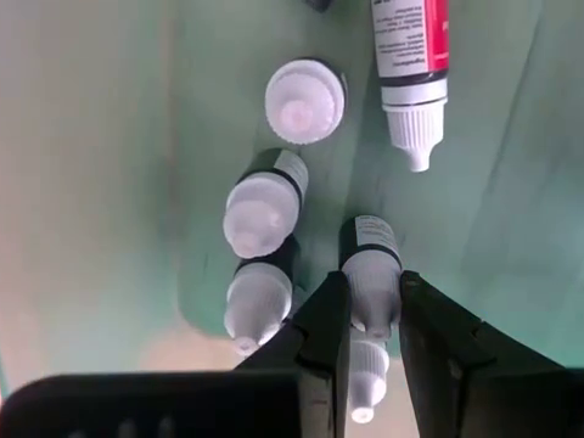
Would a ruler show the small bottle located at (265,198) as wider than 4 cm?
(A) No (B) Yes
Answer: (A) No
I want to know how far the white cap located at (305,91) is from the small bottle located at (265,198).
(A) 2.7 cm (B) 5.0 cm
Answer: (A) 2.7 cm
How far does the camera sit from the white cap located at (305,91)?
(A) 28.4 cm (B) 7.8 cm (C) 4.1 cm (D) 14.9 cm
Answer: (B) 7.8 cm
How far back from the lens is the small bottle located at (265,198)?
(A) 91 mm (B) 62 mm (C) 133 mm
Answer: (A) 91 mm
